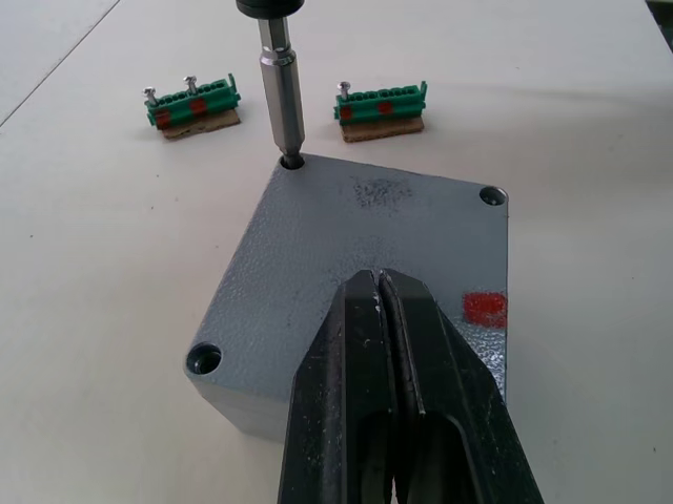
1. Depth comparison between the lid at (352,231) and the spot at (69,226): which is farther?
the spot at (69,226)
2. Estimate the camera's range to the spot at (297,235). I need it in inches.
4.6 inches
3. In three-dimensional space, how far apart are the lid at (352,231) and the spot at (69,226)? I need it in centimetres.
14.5 centimetres
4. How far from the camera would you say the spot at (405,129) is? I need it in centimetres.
22.7 centimetres
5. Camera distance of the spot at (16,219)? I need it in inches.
7.5 inches
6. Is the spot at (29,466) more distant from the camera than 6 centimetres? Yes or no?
yes
